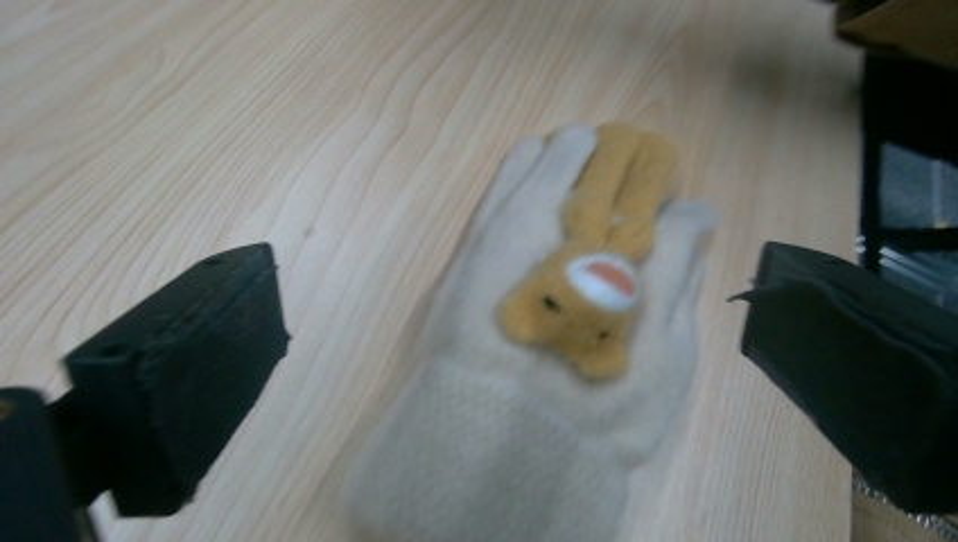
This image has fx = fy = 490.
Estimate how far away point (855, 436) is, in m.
0.07
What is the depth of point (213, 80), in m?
0.24
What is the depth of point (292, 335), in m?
0.18
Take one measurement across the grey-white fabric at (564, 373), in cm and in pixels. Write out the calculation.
Real size: about 10.0 cm
Endpoints: (431, 309), (673, 427)
Size in pixels = sqrt((673 - 431)^2 + (427 - 309)^2) = 269 px
